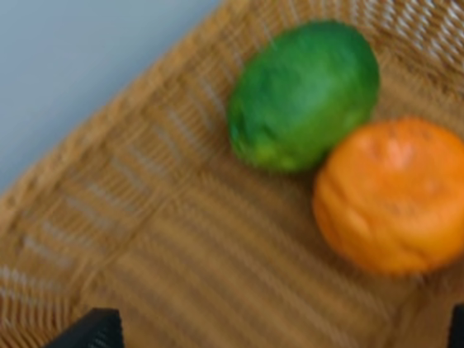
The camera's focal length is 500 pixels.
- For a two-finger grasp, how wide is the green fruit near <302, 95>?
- roughly 5.5 centimeters
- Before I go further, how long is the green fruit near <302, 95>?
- roughly 7.9 centimeters
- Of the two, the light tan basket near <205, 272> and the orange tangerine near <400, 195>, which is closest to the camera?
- the orange tangerine
